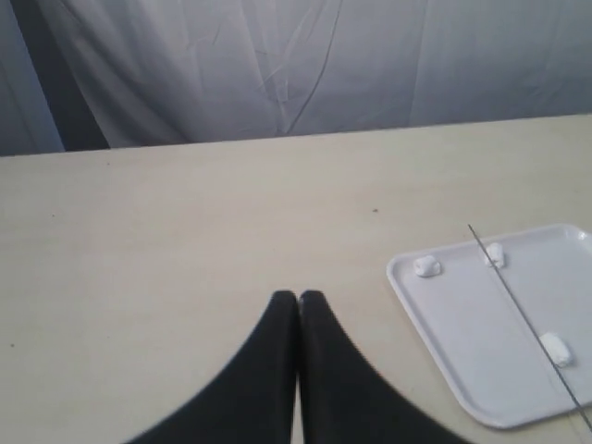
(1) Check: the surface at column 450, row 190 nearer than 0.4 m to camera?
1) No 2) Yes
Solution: 1
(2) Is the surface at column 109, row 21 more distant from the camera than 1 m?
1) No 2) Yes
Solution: 1
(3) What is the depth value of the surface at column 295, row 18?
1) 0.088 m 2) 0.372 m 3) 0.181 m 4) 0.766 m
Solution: 4
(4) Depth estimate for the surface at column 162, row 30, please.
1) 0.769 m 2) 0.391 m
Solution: 1
